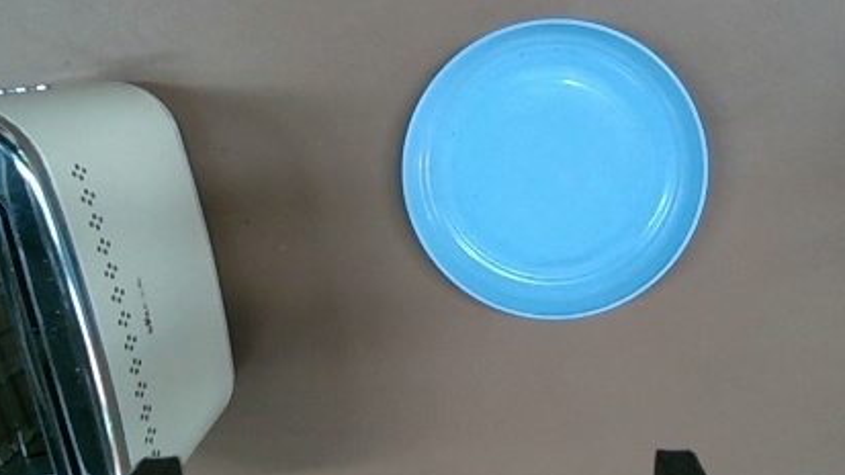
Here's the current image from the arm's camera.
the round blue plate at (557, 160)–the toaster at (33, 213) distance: 30.9 cm
